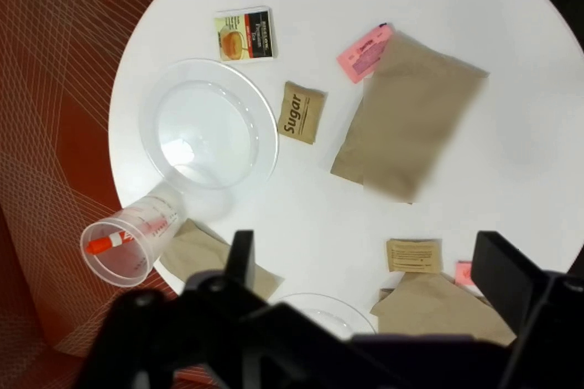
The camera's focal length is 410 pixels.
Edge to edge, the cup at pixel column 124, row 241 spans 82 mm.
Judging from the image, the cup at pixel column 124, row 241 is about 138 mm long.
